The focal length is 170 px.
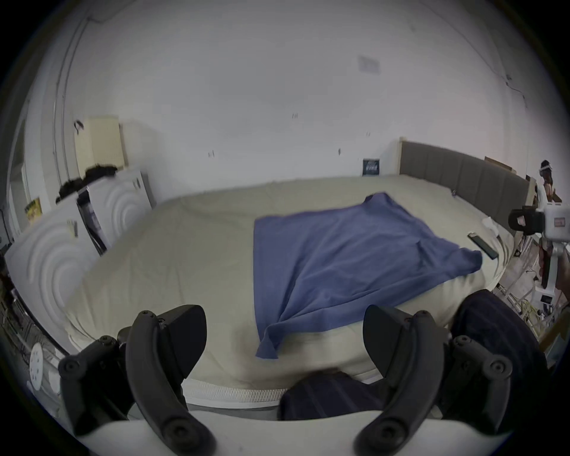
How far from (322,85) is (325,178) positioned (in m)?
0.738

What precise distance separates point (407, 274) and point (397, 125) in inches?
57.71

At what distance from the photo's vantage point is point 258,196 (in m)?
0.905

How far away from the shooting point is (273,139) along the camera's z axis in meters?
1.123

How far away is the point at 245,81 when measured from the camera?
87.3 cm

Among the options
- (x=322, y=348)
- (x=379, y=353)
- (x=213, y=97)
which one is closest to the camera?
(x=379, y=353)

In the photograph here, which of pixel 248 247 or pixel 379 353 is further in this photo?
pixel 248 247

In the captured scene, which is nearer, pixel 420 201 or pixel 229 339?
pixel 229 339

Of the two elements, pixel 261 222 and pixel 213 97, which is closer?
pixel 261 222

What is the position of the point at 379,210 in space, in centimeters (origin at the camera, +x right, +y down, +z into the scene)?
(37.5, -7.0, 60.3)

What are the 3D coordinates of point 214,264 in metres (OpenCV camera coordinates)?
(-0.201, 0.104, 0.447)

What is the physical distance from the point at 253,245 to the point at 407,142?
145.4 centimetres

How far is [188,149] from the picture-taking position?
1.064 meters

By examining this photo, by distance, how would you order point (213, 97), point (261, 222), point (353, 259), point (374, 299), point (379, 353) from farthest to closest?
point (213, 97)
point (261, 222)
point (353, 259)
point (374, 299)
point (379, 353)

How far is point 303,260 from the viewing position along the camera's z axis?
0.431 meters

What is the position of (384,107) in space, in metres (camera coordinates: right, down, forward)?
(0.847, -1.031, 1.021)

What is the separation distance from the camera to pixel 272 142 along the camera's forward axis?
3.710 ft

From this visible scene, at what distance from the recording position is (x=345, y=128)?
111.7 cm

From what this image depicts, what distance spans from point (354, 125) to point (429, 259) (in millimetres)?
1185

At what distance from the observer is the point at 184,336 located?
0.205 feet

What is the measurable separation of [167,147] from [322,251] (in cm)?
137.3

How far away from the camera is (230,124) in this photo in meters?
1.025

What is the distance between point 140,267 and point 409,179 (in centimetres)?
165.1
